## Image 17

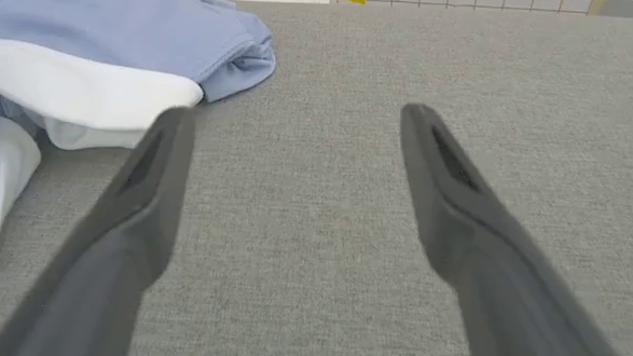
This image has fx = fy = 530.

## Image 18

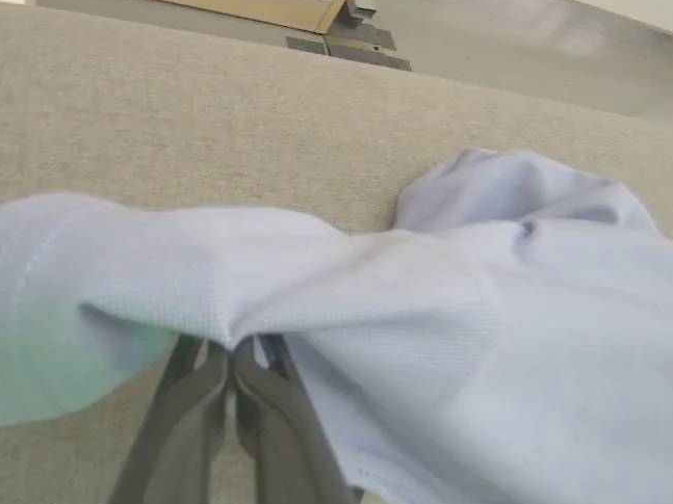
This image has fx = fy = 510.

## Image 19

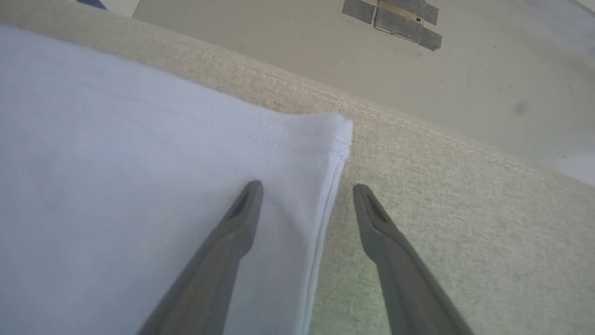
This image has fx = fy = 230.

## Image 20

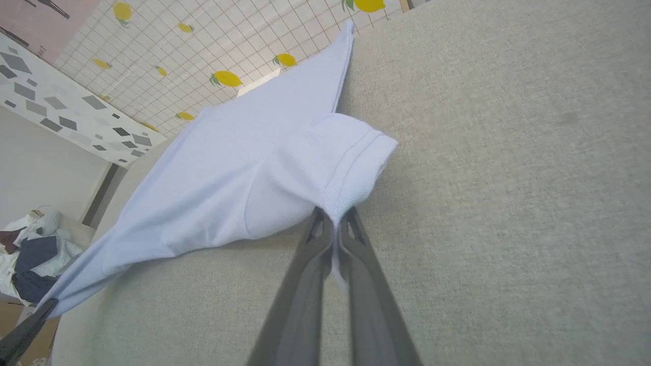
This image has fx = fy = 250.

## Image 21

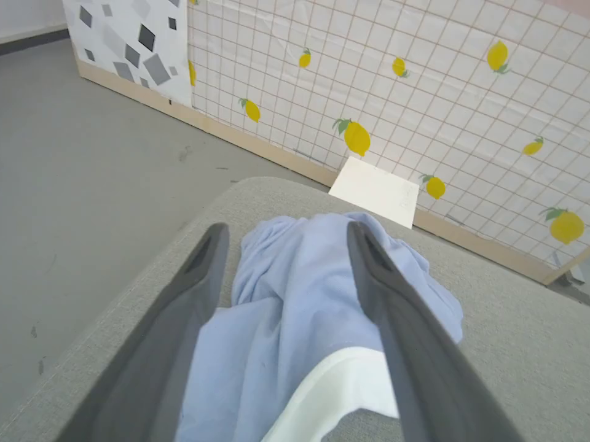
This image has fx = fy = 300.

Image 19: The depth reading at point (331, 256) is 11.1 centimeters.
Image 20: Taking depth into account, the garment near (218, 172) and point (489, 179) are 26.7 centimeters apart.
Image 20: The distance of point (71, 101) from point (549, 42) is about 164.4 centimeters.
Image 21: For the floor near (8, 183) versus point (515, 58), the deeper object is the floor near (8, 183).
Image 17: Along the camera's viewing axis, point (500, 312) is 7.2 centimeters out.
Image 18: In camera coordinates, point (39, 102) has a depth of 20.4 centimeters.
